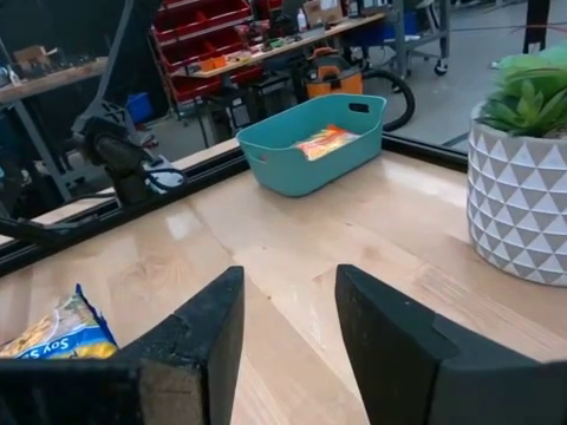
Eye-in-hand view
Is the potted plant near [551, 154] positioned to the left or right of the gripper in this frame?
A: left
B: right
B: right
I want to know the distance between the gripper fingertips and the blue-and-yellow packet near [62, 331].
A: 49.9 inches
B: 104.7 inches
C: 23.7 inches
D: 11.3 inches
D: 11.3 inches
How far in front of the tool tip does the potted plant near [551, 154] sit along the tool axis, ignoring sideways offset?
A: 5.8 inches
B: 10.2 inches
A: 5.8 inches
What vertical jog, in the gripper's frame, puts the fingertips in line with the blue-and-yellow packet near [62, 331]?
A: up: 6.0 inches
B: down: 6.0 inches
B: down: 6.0 inches
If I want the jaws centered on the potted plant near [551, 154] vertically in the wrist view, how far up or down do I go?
Up: 0.2 inches.
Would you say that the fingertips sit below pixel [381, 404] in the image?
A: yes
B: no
B: no
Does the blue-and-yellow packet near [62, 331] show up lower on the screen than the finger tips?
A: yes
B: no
A: yes
